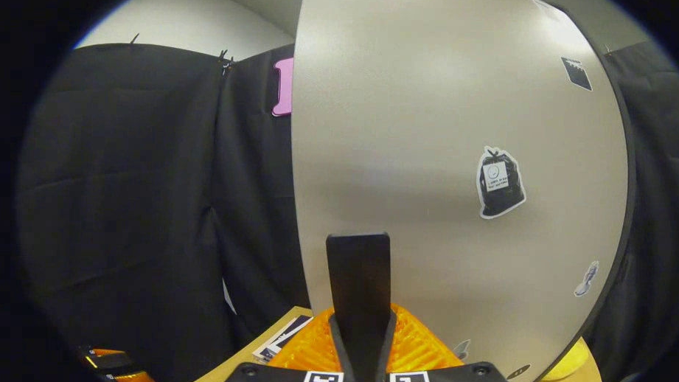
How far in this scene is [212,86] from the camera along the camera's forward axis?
100.3cm

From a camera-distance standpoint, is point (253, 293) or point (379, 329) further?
point (253, 293)

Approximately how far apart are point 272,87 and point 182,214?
0.77 meters

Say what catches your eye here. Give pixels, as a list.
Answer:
- cabinet door [452,144]

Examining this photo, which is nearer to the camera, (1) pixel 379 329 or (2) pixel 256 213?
(1) pixel 379 329

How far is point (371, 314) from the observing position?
0.11m

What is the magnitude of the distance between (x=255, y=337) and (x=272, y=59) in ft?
5.61

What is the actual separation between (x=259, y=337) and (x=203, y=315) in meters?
0.36

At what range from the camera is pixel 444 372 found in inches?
2.08

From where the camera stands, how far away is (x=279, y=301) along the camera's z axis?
3.370 feet

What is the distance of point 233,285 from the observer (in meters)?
1.03

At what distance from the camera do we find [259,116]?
3.291ft

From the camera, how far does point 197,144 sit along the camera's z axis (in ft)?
3.15

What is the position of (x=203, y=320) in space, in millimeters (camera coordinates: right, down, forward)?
(-692, 681, 841)

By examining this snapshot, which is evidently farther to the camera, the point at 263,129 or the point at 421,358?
the point at 263,129

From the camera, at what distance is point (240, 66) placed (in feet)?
3.33

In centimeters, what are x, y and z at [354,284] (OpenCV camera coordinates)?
(0.7, 5.5, 11.4)

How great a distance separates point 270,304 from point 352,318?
1.13 meters
